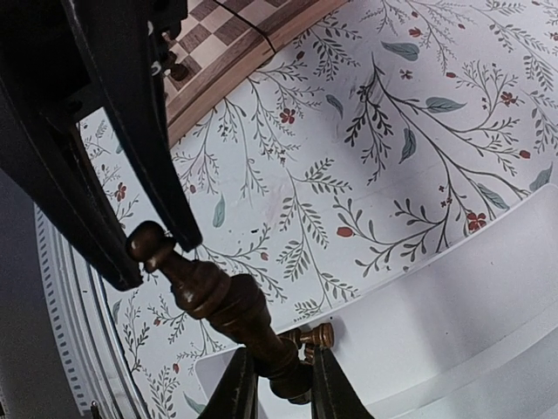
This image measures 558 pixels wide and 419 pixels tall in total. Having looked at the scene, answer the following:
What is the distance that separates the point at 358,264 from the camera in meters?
0.193

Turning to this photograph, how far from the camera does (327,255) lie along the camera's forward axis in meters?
0.201

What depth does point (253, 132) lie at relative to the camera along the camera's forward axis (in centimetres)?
23.7

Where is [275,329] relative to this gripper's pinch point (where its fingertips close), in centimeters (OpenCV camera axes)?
(-0.5, 3.5, 10.8)

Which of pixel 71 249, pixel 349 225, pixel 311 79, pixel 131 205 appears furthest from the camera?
pixel 71 249

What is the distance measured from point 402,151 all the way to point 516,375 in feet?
0.604

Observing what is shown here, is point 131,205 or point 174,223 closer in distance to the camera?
point 174,223

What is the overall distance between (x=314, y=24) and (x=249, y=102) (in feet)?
0.325

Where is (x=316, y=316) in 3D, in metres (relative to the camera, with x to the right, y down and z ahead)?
(0.024, 0.072, 0.188)

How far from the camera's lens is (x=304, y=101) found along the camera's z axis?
229 mm

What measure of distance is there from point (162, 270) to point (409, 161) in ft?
0.592

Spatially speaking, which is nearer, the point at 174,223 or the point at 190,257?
the point at 174,223

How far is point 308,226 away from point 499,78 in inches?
7.82

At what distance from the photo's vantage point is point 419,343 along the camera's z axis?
0.168 metres

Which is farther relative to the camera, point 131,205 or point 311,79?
point 131,205

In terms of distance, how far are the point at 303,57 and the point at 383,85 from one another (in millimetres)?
75

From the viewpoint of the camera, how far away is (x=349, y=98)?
21.7cm

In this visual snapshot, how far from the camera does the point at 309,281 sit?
0.201 m

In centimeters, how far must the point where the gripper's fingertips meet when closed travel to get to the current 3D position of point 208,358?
11.1

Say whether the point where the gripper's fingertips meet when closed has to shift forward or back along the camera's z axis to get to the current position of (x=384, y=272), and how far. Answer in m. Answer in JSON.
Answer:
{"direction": "forward", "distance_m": 0.093}

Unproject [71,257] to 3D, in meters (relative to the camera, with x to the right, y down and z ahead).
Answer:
(-0.245, 0.059, 0.285)

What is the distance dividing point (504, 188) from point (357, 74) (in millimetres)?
143

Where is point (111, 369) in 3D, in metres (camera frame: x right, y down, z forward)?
(-0.174, 0.167, 0.241)

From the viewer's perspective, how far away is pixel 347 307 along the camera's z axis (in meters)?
0.188

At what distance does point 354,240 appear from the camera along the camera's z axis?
7.75 inches

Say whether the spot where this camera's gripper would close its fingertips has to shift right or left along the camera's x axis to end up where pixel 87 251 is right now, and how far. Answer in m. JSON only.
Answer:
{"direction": "left", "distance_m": 0.047}

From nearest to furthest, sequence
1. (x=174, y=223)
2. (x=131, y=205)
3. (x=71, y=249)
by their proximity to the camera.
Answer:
(x=174, y=223), (x=131, y=205), (x=71, y=249)
